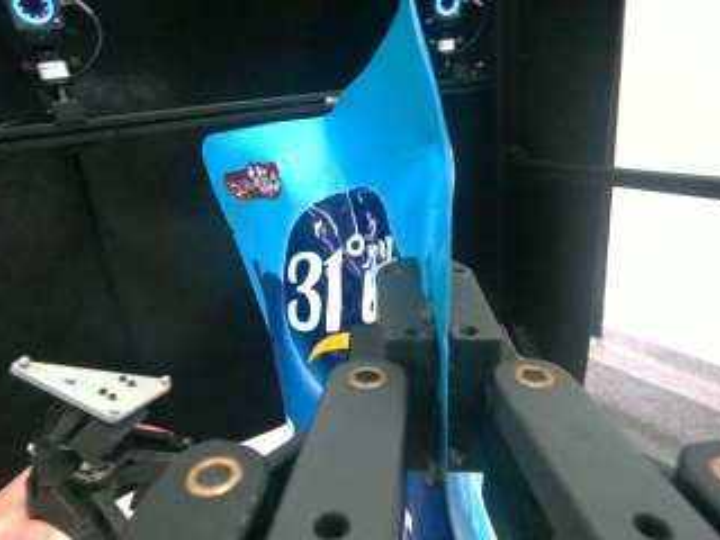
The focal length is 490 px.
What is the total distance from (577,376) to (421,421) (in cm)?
153.8

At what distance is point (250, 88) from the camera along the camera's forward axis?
1.125m

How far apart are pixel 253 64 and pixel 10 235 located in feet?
1.998

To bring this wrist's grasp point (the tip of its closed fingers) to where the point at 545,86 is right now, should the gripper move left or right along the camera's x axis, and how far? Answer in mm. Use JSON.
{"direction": "right", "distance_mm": 477}

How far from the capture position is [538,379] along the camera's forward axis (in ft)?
0.231

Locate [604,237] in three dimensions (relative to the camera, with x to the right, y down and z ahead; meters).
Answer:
(0.888, -0.119, 1.736)

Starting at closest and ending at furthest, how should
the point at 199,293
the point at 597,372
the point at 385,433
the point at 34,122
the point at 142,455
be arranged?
the point at 385,433 → the point at 142,455 → the point at 34,122 → the point at 199,293 → the point at 597,372

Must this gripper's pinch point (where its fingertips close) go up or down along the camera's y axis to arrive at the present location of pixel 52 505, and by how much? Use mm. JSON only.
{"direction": "down", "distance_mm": 130}

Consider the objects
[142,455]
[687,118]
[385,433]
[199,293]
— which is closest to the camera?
[385,433]

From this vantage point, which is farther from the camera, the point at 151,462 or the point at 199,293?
the point at 199,293

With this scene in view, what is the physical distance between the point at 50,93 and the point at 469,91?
3.223 feet

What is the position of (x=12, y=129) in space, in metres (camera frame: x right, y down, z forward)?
(-0.620, -0.251, 0.890)

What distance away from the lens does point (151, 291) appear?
112.9 centimetres

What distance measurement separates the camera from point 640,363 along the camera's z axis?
1715 mm

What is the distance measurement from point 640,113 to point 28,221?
1686mm

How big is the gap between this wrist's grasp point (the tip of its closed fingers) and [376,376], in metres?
0.040

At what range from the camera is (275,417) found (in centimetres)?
137.9

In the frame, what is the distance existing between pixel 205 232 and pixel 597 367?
4.640ft

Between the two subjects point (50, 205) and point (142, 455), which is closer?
point (142, 455)

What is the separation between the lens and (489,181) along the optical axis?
56.09 inches

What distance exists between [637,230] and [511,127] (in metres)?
0.653

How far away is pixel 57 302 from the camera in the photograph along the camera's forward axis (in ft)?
3.413

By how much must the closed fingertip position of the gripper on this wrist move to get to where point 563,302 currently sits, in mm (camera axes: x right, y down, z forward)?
(586, 87, 1298)

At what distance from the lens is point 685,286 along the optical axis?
1562mm

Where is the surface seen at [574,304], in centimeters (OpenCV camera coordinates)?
(62.2, 10.1, 138.6)

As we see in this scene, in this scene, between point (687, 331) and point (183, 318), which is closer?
point (183, 318)

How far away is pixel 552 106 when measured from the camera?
1.265 metres
